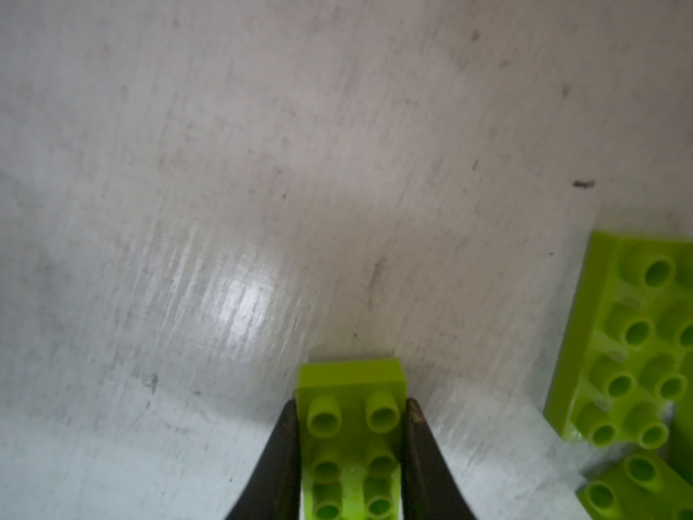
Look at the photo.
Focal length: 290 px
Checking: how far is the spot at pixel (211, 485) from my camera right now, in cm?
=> 10.7 centimeters
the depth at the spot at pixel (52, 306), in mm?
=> 88 millimeters
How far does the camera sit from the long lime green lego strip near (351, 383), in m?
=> 0.085 meters
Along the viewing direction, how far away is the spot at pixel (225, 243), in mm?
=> 86 millimeters
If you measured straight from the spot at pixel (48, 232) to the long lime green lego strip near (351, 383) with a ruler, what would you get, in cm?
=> 9.4 centimeters
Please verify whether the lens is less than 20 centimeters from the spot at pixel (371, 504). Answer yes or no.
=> yes
